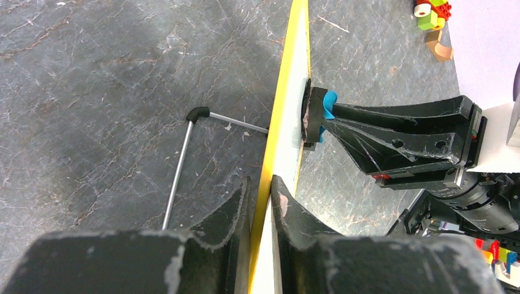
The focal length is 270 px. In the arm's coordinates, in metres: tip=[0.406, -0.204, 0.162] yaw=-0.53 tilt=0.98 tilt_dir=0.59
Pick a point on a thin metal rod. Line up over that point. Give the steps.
Thin metal rod: at (190, 124)
Spot straight below the gripper: (183, 161)
Error right in the image ≈ 0.008 m
Error up in the image ≈ 0.040 m
Image right, in the arm's axes = (cos(yaw), sin(yaw)) = (cos(-0.53), sin(-0.53)) = (0.863, -0.506)
Image up, in the arm's axes = (-sin(yaw), cos(yaw)) = (0.506, 0.863)
Move = error right · image right + error up · image up = 0.008 · (0.863, -0.506) + 0.040 · (0.506, 0.863) = (0.027, 0.030) m
New position = tip + move = (0.406, -0.204) + (0.027, 0.030) = (0.433, -0.174) m
Length of the move = √(0.027² + 0.030²) = 0.040 m
Lined up before moving (within 0.02 m)? 0.040 ≥ 0.02, so no
